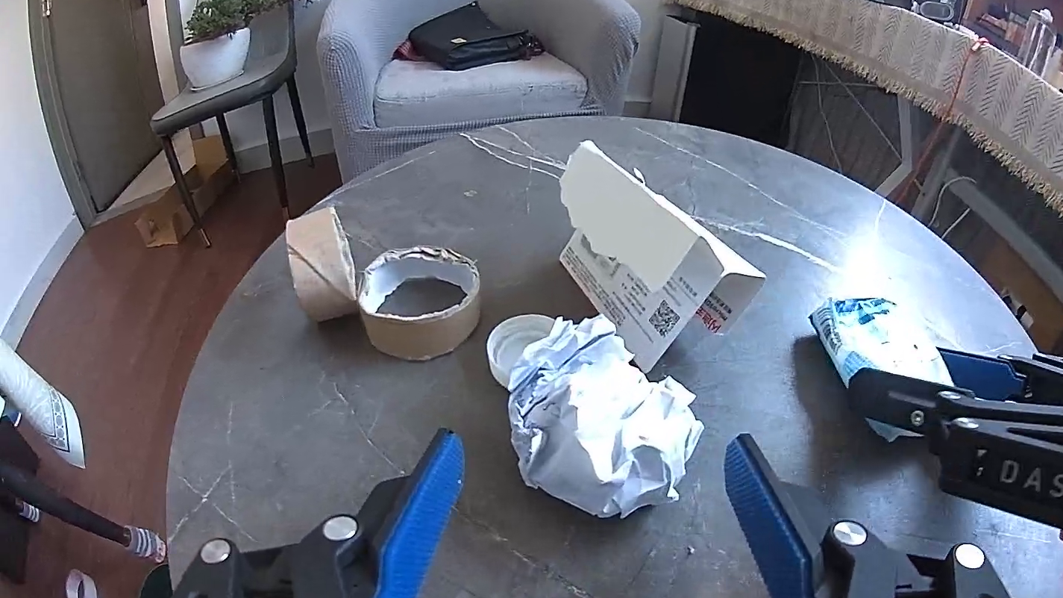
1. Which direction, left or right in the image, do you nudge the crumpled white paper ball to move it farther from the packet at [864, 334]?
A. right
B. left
B.
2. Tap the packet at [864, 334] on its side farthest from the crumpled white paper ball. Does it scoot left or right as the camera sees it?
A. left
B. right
A.
